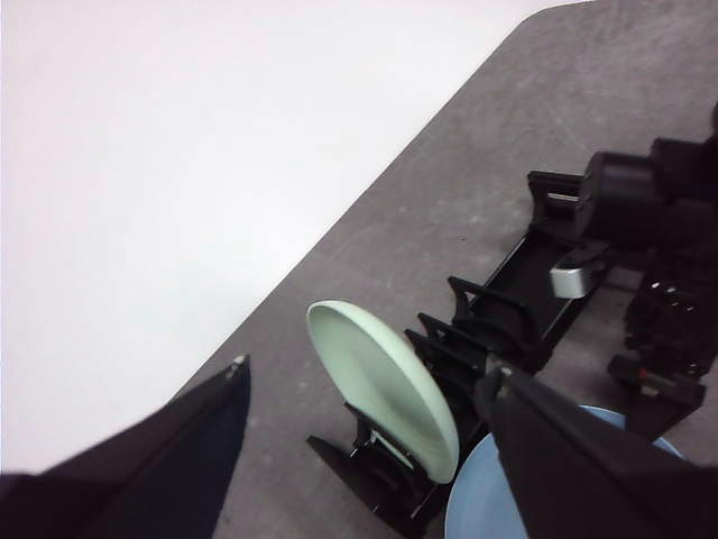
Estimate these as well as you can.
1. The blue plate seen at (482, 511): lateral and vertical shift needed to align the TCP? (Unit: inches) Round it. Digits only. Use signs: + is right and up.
4, -12
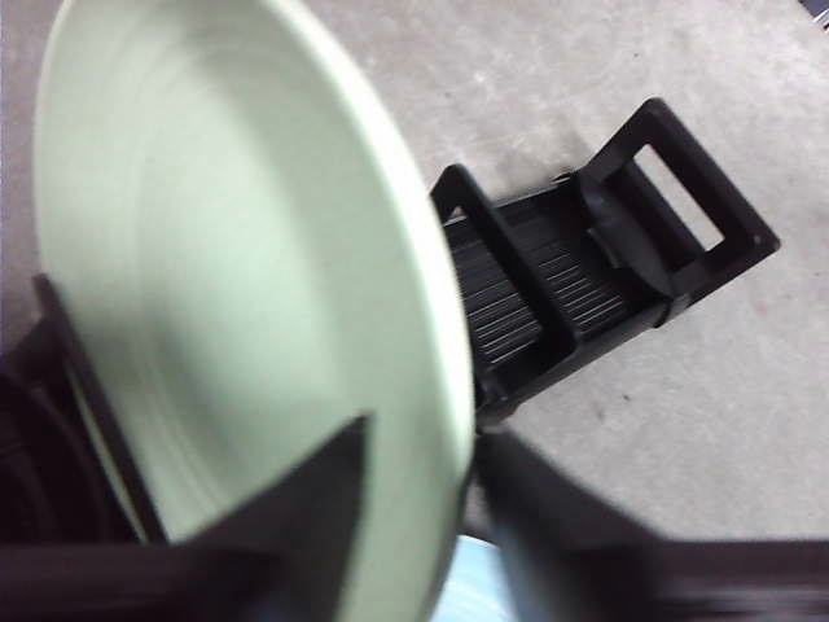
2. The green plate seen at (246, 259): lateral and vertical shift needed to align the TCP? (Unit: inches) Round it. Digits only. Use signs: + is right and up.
-2, 1
